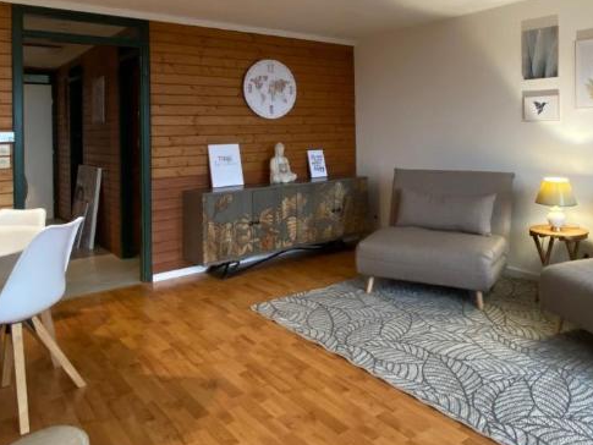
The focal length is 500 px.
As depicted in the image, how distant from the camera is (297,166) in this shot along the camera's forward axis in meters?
5.20

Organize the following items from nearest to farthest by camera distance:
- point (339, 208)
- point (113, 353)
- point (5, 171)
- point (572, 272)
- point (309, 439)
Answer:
point (309, 439), point (572, 272), point (113, 353), point (5, 171), point (339, 208)

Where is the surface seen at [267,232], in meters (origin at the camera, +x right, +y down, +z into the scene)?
(-0.21, 0.03, 4.65)

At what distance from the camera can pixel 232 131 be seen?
4780 millimetres

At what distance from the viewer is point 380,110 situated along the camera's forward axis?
203 inches

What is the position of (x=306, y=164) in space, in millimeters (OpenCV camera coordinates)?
(148, -658, 5248)

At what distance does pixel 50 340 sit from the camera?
2851 millimetres

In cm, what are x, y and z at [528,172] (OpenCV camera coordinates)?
(193, -41, 381)

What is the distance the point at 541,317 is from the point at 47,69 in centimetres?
669

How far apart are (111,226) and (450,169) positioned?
3.50 meters

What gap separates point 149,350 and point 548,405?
2211 millimetres

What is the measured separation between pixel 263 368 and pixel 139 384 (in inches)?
23.9

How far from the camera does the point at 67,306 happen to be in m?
4.20

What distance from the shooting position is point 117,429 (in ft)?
8.30

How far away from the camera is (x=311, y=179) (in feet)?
17.0

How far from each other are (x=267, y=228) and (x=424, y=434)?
8.79 feet

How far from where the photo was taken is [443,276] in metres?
3.49

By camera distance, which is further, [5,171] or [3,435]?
[5,171]

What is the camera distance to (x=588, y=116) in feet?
10.7

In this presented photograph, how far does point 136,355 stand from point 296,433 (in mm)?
1279

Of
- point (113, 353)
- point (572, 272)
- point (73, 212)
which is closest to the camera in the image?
point (572, 272)

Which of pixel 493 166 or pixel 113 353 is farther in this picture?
pixel 493 166

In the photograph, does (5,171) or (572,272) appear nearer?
(572,272)
